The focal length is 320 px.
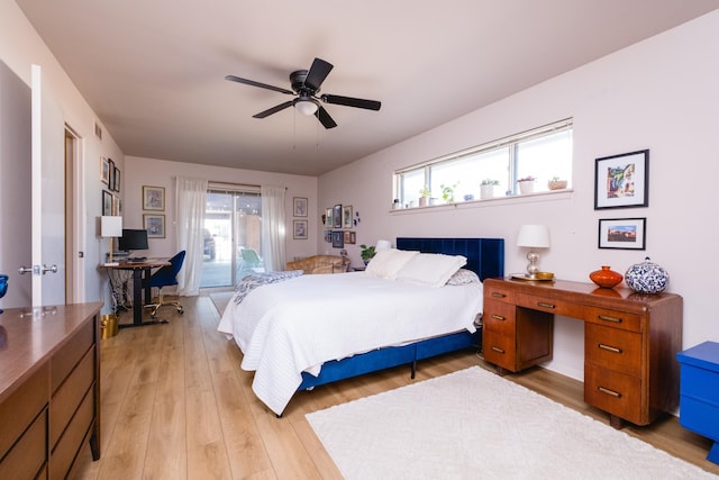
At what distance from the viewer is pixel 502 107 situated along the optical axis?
10.7 feet

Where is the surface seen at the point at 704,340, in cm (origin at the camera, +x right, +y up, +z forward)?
(221, -64, 205)

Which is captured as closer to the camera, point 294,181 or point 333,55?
point 333,55

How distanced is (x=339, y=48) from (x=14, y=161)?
2213mm

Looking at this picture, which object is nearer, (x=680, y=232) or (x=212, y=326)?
(x=680, y=232)

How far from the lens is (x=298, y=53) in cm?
244

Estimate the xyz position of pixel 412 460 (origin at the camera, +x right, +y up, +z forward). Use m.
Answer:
(0.28, -1.16, 1.68)

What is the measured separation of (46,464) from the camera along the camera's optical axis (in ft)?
3.44

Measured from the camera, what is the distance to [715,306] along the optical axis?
6.59ft

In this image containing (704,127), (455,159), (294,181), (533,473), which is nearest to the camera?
(533,473)

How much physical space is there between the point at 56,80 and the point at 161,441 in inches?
113

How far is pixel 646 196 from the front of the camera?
7.52ft

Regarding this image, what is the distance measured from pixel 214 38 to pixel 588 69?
2.90 meters

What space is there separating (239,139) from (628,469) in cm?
513

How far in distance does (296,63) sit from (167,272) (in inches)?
142

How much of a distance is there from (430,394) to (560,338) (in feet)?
4.44

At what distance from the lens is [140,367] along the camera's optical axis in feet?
9.25

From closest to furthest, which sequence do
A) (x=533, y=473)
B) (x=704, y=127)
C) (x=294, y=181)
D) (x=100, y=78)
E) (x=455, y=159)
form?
(x=533, y=473)
(x=704, y=127)
(x=100, y=78)
(x=455, y=159)
(x=294, y=181)

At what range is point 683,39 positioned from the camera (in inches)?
83.3

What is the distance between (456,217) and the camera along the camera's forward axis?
12.5 feet

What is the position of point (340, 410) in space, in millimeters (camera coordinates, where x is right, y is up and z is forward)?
(-124, -1143, 2146)

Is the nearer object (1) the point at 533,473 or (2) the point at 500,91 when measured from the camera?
(1) the point at 533,473

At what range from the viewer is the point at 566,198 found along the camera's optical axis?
2.76 metres
